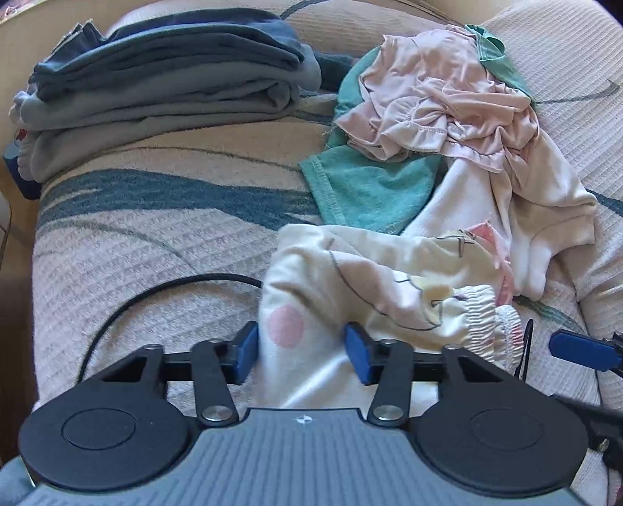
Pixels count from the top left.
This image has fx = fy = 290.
What's the depth to point x=211, y=331, in inches? Answer in JSON.
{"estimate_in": 6.2}
closer to camera: point x=410, y=87 or point x=129, y=219? Answer in JSON.
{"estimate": "point x=129, y=219"}
What's the distance to point x=81, y=223 from the camera position, in inches? Answer in JSON.
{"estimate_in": 6.6}
What depth would a depth sensor at the camera report for point x=326, y=159, in inches? Answer in JSON.
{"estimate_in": 9.5}
Point x=487, y=315 and point x=291, y=116: which of them is farther from the lens? Answer in JSON.
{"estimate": "point x=291, y=116"}
Please give distance of point x=410, y=87 from point x=129, y=219. Report lengths in inches. Answer in JSON.
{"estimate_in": 12.8}
